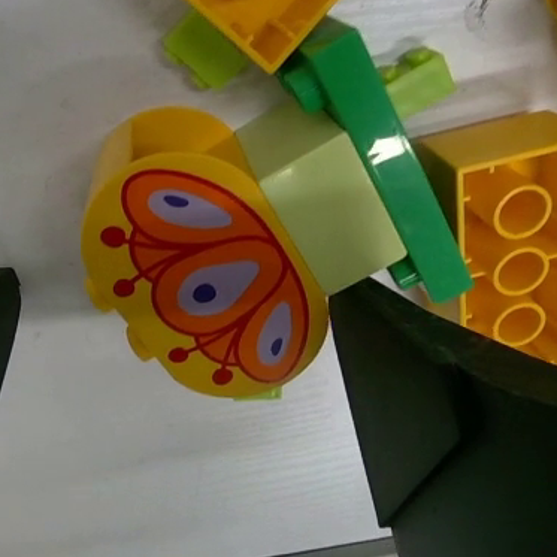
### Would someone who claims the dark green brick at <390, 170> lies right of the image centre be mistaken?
no

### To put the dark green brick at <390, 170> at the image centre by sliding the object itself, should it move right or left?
left

